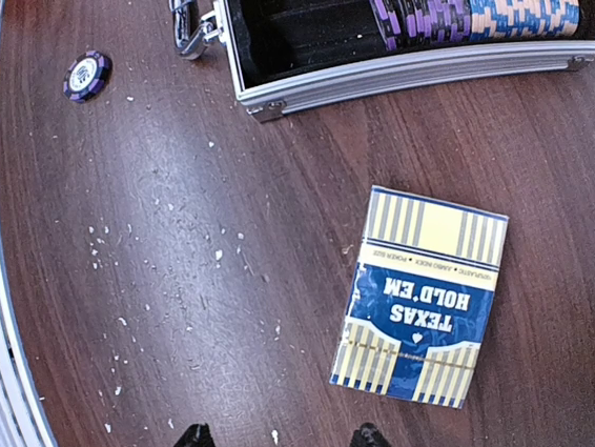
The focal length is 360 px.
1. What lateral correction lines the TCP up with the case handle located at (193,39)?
About 4.8 centimetres left, I think.
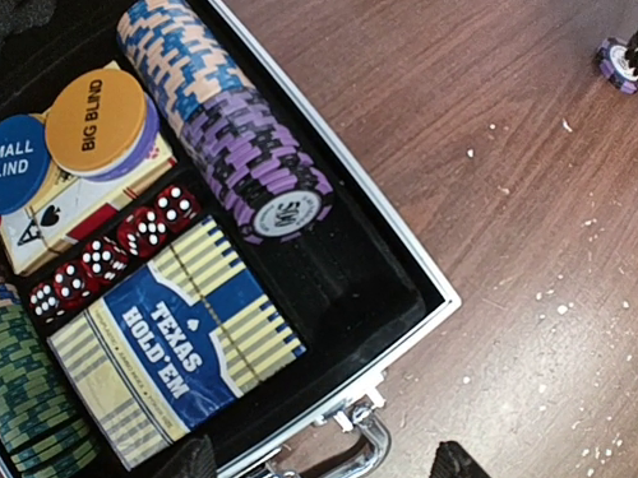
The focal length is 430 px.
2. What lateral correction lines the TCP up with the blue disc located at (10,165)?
About 14.2 centimetres left, I think.
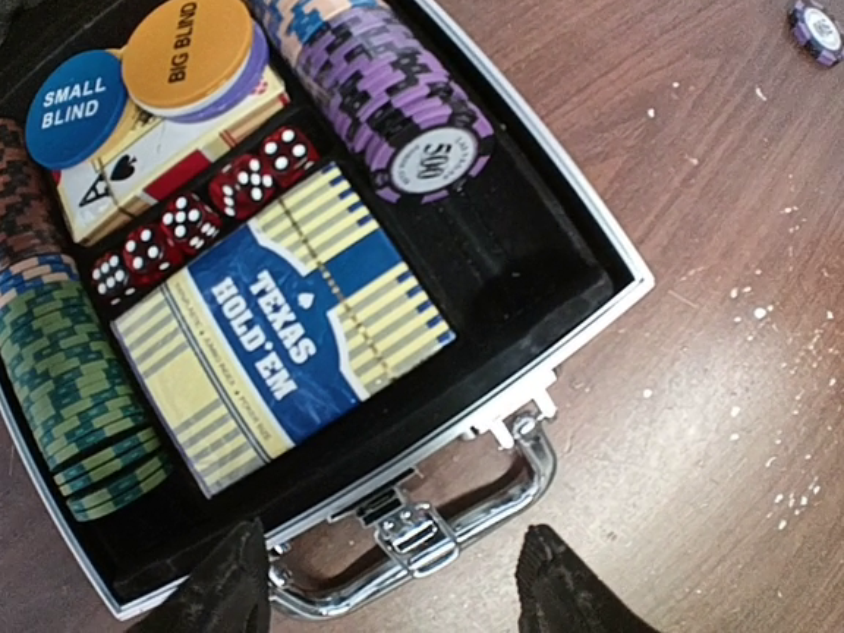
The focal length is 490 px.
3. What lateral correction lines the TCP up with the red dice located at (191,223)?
About 6.6 centimetres left, I think.
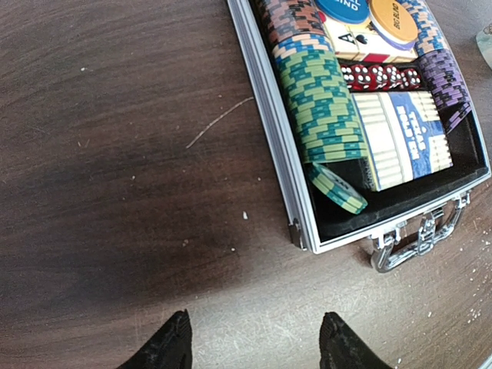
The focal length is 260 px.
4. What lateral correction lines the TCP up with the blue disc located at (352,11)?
About 7.2 centimetres right, I think.
